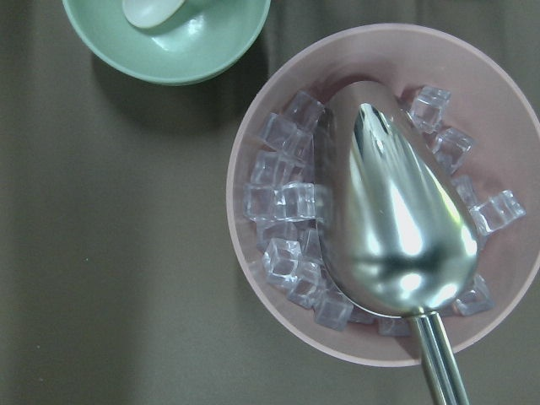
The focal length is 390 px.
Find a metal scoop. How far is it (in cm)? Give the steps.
Position in the image: (396, 227)
Endpoints: (340, 289), (464, 207)
Size in pixels = √((464 - 340)² + (289 - 207)²) = 149 px
Real size ≈ 8.8 cm
Distance from the camera = focal length · real size / size in pixels = 390 · 8.8 / 149 = 23.0 cm
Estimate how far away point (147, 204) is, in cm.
30.7
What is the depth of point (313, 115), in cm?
26.8
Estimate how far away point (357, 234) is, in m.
0.233
